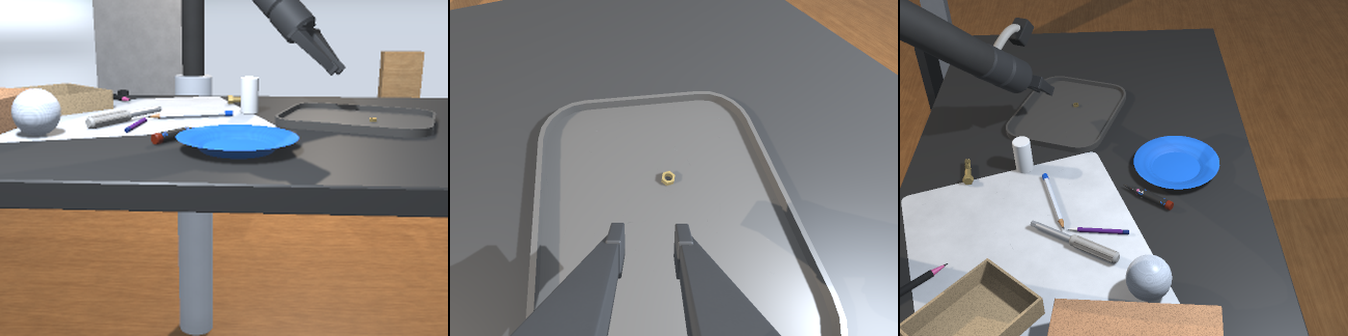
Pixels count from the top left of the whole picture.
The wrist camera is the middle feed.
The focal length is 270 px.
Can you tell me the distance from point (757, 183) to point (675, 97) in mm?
106

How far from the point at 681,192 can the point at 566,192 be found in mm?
87

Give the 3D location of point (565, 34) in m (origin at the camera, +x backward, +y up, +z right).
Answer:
(-0.292, 0.155, -0.127)

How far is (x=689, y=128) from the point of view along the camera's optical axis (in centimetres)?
24.1

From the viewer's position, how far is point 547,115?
232 mm

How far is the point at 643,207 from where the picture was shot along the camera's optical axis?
199mm

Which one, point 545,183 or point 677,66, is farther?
point 677,66

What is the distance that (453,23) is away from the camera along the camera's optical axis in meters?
0.279

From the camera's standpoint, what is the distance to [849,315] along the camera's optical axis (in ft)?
0.610

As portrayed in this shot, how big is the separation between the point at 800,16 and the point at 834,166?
0.247m

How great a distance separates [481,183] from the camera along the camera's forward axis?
193 millimetres

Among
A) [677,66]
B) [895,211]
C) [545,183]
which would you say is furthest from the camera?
[677,66]

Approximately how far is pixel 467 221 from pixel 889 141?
363 millimetres

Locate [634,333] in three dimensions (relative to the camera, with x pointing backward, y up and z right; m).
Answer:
(-0.160, -0.094, -0.023)

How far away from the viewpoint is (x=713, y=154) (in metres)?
0.231

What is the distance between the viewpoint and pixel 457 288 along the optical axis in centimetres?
15.9
